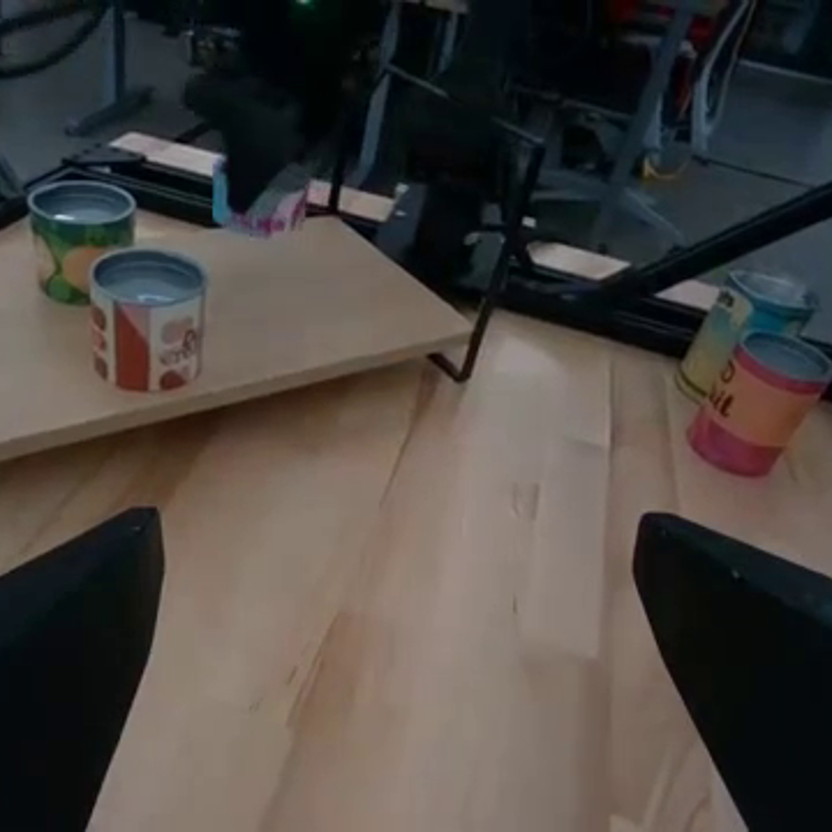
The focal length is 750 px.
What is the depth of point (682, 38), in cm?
231.3
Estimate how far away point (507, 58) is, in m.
0.564
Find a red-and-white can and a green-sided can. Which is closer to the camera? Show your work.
Red-and-white can: at (151, 317), depth ≈ 39.1 cm
Green-sided can: at (84, 239), depth ≈ 45.1 cm
Depths: 39.1 < 45.1
Closer to the camera: red-and-white can
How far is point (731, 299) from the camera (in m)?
0.562
